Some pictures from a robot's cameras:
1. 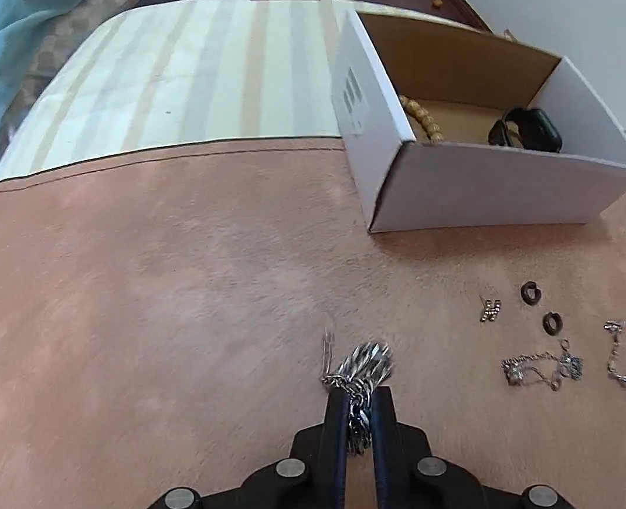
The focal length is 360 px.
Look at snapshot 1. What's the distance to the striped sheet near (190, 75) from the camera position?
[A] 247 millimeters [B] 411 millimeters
A
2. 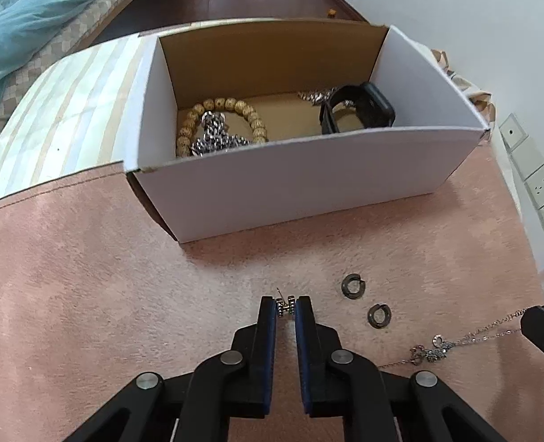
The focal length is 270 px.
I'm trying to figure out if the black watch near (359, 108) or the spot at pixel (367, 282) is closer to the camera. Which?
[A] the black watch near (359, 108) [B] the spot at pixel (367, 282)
B
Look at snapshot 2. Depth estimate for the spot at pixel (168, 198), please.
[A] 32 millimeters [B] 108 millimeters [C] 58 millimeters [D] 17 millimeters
B
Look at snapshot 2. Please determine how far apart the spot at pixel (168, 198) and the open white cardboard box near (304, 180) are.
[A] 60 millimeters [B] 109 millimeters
A
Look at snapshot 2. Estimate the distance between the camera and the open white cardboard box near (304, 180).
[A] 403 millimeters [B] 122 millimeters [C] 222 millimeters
B
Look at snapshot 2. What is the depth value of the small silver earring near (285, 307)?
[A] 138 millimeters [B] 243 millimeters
A
